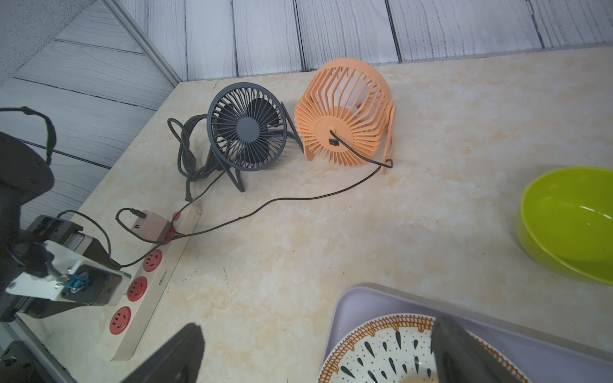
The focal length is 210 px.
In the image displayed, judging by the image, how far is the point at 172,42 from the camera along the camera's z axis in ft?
2.035

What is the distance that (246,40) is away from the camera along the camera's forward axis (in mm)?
540

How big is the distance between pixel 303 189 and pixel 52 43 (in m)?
0.711

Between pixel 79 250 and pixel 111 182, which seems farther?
pixel 111 182

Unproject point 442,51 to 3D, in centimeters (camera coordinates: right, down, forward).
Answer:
(27.0, -27.7, 41.6)

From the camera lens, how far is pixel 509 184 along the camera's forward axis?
0.904 feet

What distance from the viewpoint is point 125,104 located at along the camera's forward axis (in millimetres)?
635

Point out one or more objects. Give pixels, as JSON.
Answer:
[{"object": "green bowl", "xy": [564, 225]}]

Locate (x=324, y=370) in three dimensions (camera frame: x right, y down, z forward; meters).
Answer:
(0.021, 0.157, 0.219)

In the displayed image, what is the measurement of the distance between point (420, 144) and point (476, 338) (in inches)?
9.76

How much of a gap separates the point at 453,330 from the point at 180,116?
2.358 ft

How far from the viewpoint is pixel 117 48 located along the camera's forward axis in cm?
60.8

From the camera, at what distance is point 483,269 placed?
244mm

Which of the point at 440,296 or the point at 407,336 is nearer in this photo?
the point at 407,336

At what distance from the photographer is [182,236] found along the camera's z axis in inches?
15.05

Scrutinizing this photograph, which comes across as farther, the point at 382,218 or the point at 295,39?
the point at 295,39

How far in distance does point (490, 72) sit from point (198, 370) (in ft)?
1.721

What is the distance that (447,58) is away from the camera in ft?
1.366
